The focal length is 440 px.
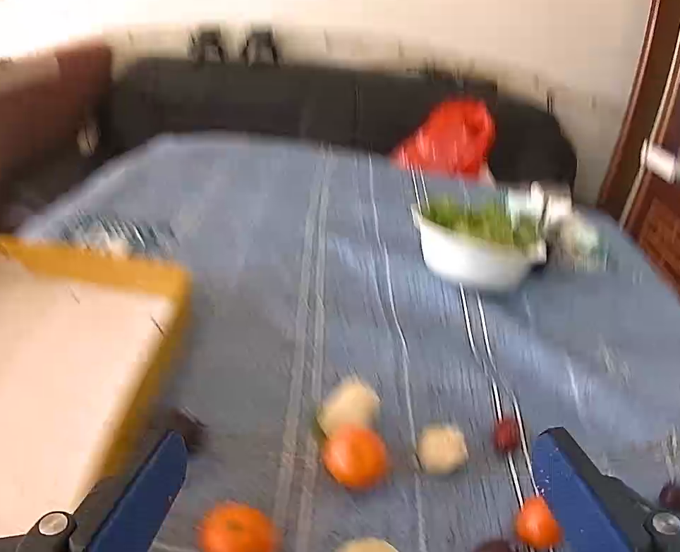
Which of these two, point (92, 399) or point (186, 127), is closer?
point (92, 399)

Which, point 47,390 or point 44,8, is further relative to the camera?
point 44,8

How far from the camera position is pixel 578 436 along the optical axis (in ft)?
0.965

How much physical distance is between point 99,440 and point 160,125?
1516 mm

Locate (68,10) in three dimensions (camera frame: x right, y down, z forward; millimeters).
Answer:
(-1300, -1291, 1477)

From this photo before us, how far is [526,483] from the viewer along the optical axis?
25.6 centimetres

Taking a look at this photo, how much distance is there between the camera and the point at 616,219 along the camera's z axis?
5.090 ft

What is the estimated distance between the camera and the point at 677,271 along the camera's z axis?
1018 millimetres

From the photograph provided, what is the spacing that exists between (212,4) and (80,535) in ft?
6.368

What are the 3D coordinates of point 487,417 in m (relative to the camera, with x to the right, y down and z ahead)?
(0.112, 0.108, 0.306)

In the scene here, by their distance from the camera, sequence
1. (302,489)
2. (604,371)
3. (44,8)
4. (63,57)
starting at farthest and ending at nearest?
(44,8)
(63,57)
(604,371)
(302,489)

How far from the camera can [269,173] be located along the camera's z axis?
66.5 cm

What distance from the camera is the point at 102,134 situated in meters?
1.491

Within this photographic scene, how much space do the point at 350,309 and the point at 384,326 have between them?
3.9 cm

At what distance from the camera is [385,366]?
339 millimetres

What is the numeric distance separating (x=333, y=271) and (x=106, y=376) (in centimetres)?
24.7

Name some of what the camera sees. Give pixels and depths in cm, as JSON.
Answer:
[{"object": "bowl", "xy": [474, 254], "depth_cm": 40.8}]

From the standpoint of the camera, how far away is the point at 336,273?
444 mm
